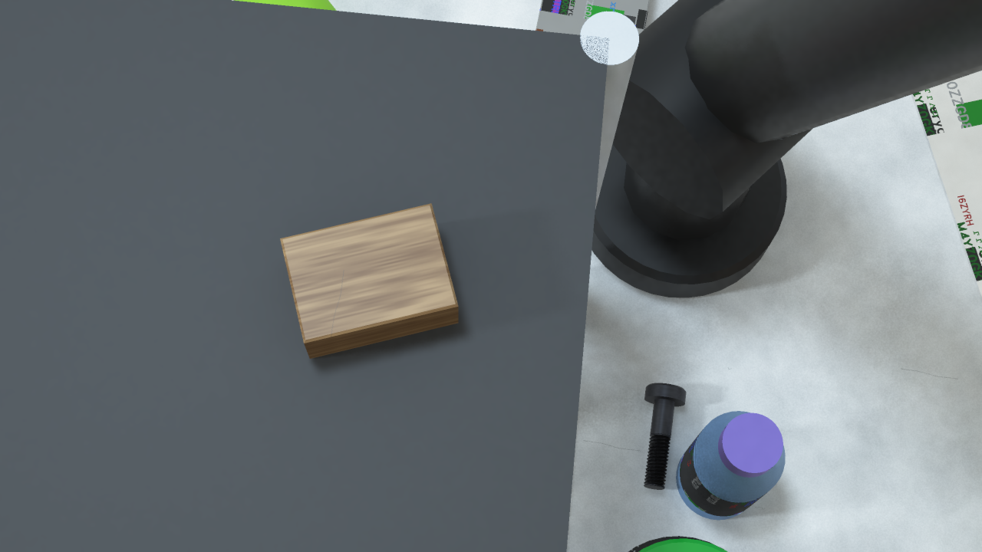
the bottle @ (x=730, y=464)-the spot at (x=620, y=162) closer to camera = The bottle @ (x=730, y=464).
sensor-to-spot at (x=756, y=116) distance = 64.5 centimetres.
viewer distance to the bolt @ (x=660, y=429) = 83.1 centimetres.
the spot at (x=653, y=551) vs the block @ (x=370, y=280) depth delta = 21.6 centimetres.
